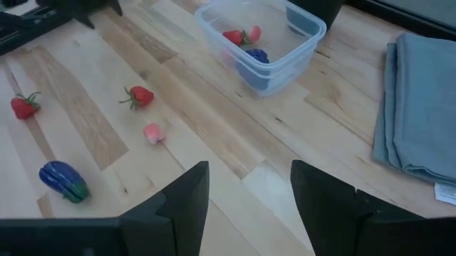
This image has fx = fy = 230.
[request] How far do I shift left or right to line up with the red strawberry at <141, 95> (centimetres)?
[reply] Left by 14.6 cm
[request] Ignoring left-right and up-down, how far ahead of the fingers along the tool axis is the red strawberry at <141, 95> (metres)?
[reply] 0.257 m
